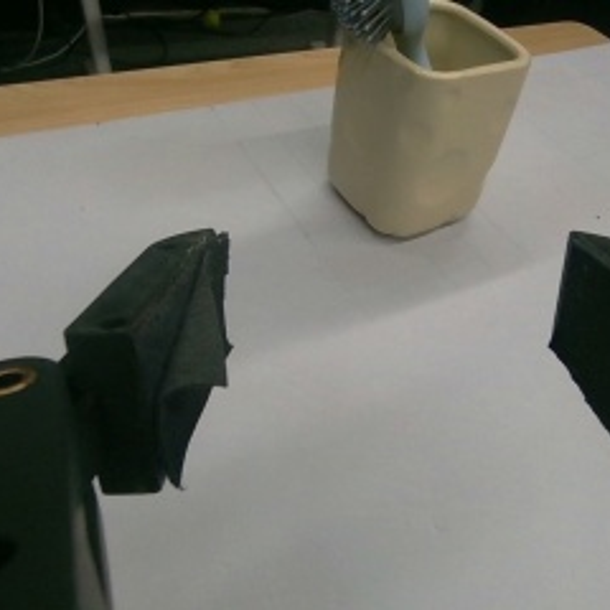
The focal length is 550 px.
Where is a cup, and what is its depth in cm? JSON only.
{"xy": [425, 120], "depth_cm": 27.1}
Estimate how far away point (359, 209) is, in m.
0.337
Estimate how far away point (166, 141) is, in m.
0.370
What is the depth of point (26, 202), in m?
0.310
